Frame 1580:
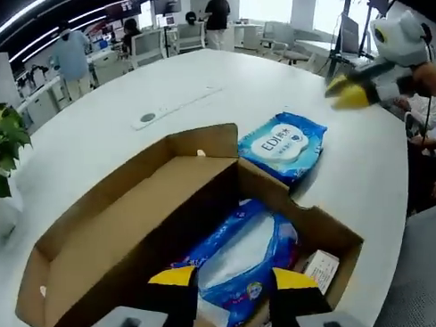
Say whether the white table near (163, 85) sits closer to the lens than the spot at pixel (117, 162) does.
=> no
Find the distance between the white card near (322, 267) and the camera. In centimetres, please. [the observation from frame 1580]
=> About 13.1cm from the camera.
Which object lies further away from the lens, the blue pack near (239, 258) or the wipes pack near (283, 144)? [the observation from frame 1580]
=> The wipes pack, by depth.
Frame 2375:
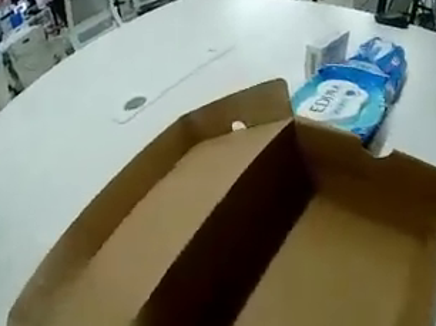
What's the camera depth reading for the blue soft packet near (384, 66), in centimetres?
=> The depth is 39.5cm.
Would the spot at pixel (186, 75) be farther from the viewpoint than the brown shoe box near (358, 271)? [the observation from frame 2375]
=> yes
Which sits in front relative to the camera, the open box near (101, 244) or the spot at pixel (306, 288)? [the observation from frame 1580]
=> Looks like the spot at pixel (306, 288).
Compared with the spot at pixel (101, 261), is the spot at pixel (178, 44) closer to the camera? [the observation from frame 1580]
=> no
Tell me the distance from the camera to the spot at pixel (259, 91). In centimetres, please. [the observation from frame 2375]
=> Somewhere near 27.9cm.
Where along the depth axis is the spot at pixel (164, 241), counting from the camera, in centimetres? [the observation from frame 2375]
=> I'd estimate 20.7cm.
